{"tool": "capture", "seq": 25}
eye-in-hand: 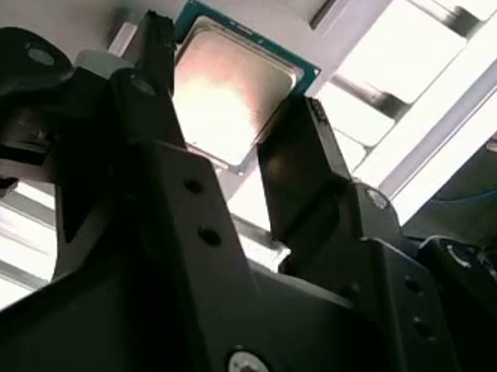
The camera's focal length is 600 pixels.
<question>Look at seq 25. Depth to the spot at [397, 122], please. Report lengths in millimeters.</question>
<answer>Roughly 239 millimetres from the viewpoint.</answer>
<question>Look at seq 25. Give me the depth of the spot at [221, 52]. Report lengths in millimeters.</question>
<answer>The depth is 140 millimetres.</answer>
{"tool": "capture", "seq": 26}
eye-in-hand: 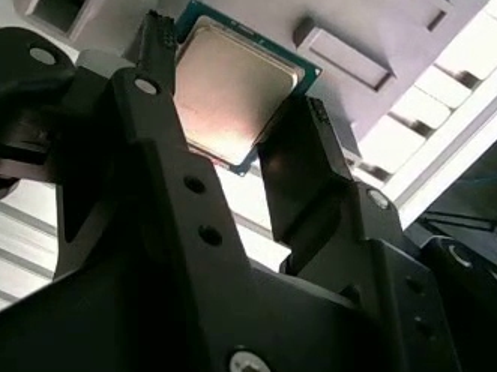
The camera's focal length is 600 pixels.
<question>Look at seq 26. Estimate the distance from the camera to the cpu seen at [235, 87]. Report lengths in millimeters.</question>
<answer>Somewhere near 148 millimetres.</answer>
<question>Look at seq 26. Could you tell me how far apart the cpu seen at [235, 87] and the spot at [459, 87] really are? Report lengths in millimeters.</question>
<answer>252 millimetres or so.</answer>
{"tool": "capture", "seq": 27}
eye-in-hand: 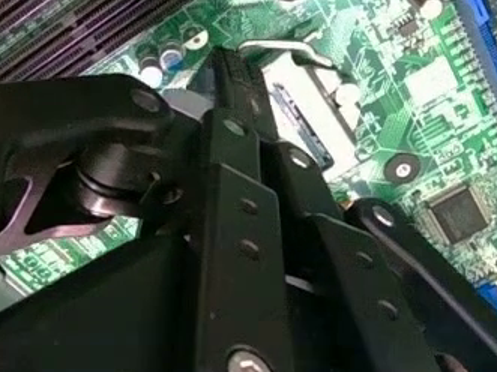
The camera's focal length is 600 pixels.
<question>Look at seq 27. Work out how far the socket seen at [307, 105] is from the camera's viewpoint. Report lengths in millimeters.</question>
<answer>169 millimetres from the camera.</answer>
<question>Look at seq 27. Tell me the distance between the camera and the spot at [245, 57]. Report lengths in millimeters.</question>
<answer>Maybe 161 millimetres.</answer>
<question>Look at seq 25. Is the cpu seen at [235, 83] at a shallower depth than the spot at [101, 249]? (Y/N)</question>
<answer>N</answer>
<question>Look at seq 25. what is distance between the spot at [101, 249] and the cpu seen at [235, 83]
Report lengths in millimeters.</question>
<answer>About 67 millimetres apart.</answer>
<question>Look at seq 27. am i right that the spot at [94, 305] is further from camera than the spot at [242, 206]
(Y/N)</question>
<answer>N</answer>
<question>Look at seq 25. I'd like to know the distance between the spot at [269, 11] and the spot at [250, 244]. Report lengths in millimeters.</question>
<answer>They're about 112 millimetres apart.</answer>
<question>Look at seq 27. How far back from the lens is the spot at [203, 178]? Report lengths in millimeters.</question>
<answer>Maybe 99 millimetres.</answer>
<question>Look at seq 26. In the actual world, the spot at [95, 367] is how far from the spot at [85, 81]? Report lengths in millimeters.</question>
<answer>Just about 64 millimetres.</answer>
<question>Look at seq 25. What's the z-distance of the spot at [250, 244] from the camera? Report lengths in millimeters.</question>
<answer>270 millimetres from the camera.</answer>
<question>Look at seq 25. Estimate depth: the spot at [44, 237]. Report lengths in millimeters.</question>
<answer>Depth: 261 millimetres.</answer>
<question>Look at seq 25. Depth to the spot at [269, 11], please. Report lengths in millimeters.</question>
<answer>About 199 millimetres from the camera.</answer>
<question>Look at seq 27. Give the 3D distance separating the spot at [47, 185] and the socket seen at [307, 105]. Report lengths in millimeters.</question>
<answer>About 86 millimetres apart.</answer>
